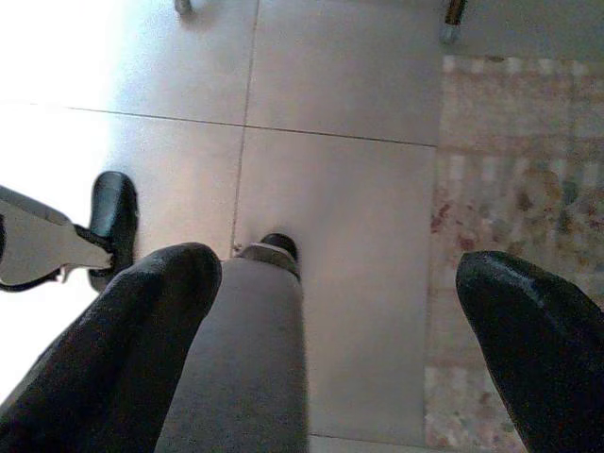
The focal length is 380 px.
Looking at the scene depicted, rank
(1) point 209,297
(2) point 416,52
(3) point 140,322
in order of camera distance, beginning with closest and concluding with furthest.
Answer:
(3) point 140,322, (1) point 209,297, (2) point 416,52

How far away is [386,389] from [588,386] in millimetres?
619

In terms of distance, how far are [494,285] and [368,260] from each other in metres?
0.532

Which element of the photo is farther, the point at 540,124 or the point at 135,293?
the point at 540,124

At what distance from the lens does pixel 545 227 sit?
601 mm

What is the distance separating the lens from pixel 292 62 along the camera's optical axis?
601 millimetres

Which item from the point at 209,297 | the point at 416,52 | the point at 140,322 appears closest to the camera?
the point at 140,322

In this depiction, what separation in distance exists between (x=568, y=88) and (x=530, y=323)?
683mm

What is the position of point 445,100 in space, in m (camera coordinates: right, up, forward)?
(0.230, 0.195, 0.598)

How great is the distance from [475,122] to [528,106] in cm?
8.7

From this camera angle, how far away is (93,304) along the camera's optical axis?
0.223ft

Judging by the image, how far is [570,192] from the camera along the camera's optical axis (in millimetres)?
598

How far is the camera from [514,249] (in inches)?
23.75

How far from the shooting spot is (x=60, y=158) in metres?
0.612

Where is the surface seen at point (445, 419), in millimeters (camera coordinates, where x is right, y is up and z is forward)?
(238, -322, 619)

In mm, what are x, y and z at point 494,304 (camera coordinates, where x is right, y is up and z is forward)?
(43, -18, 85)

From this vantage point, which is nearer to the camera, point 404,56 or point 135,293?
point 135,293

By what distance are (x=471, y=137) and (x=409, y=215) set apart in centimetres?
15.9

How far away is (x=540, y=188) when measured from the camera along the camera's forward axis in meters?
0.599

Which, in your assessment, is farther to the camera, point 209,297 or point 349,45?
point 349,45

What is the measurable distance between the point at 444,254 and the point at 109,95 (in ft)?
1.962

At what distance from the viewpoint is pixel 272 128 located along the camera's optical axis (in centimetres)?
60.6

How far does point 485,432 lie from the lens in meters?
0.617
